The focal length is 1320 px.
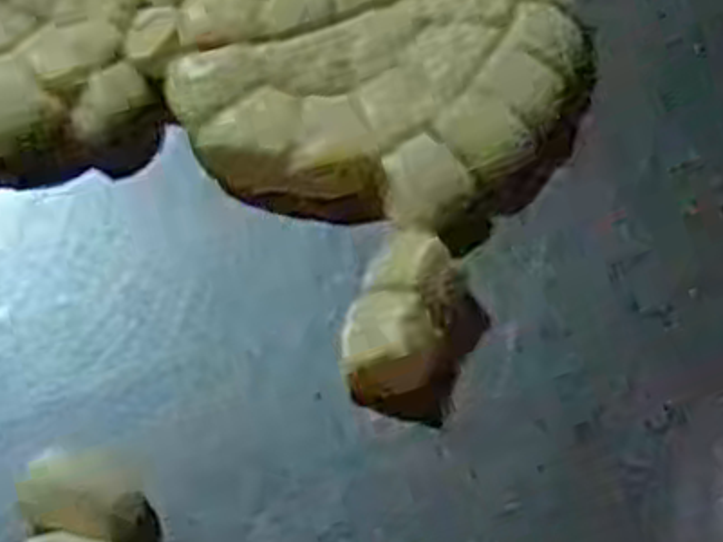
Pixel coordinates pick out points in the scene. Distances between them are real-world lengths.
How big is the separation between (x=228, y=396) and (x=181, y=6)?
191mm

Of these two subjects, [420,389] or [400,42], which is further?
[400,42]

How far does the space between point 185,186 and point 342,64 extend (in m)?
0.094

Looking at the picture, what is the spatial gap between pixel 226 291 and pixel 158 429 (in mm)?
72

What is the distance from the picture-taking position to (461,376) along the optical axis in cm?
57.5

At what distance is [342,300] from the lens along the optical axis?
0.590 meters

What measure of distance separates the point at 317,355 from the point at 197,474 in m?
0.074

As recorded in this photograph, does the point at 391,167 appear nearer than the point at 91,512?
No

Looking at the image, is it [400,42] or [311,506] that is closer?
[311,506]

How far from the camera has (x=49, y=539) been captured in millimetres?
525

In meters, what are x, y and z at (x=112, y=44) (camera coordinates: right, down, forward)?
(-0.116, -0.106, 0.618)

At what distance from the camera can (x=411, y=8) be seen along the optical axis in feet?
2.083

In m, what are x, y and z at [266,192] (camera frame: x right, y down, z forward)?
(-0.044, -0.036, 0.605)

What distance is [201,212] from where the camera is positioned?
60.9 centimetres

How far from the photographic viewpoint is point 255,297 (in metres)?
0.593

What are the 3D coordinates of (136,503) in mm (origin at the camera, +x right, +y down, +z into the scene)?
(-92, 95, 534)

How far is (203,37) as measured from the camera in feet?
2.044

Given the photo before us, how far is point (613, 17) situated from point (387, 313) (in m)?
0.293

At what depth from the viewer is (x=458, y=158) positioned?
60.3 cm

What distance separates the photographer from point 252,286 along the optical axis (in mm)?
595

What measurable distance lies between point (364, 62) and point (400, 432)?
0.178 metres
